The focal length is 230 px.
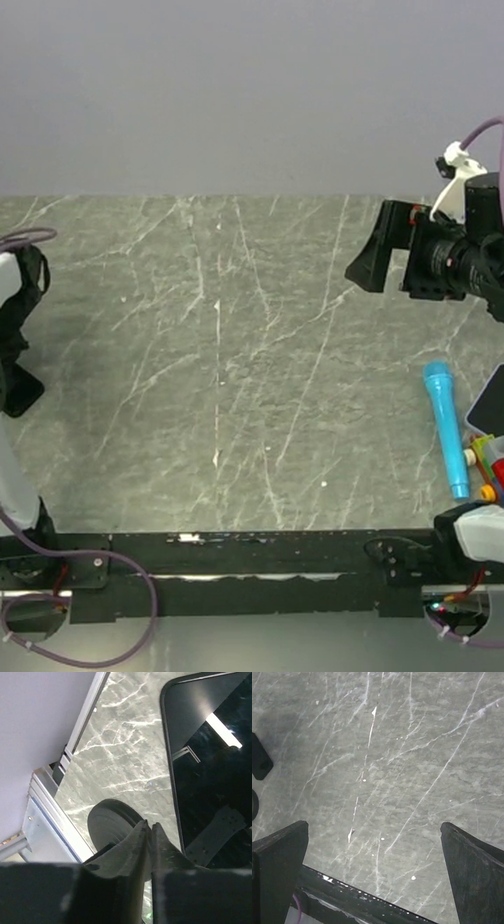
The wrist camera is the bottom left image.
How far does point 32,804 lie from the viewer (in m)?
0.434

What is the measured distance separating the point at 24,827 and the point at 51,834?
12.9 centimetres

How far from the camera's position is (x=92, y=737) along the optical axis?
0.242 m

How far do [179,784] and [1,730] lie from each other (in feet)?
0.602

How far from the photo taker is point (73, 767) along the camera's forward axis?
0.296 m

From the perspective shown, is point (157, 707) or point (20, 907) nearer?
point (20, 907)

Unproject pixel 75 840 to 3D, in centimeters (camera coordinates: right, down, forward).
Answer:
(-8.0, 6.9, 38.6)

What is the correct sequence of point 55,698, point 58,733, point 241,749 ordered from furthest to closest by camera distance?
point 58,733 → point 55,698 → point 241,749

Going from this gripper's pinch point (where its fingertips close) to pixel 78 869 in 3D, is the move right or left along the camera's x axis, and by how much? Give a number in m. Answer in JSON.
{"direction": "left", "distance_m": 0.023}

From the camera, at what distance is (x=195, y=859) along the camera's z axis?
19.3cm

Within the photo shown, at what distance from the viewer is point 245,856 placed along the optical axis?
159 millimetres

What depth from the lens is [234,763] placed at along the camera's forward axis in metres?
0.136

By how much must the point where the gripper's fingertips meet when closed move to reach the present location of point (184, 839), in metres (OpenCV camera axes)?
(0.035, 0.018, 0.045)

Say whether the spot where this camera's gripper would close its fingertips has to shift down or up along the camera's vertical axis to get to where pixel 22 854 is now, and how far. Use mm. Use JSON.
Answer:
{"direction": "down", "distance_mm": 137}

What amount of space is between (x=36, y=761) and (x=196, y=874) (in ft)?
1.112

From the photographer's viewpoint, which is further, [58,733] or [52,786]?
[52,786]

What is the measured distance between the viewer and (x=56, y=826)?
0.412 m

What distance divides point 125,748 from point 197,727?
8.5 cm

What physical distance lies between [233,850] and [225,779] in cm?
5.8

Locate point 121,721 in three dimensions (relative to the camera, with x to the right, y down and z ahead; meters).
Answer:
(-0.003, -0.067, 0.202)

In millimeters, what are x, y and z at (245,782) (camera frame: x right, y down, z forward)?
(77, -10, 136)

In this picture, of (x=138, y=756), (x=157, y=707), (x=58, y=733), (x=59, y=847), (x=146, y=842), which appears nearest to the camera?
(x=146, y=842)

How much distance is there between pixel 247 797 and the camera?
14.0cm

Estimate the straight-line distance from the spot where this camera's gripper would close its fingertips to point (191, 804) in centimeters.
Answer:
4.5

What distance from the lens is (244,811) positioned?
0.475 feet

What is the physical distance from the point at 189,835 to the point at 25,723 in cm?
19.8

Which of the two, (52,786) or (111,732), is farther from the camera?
(52,786)
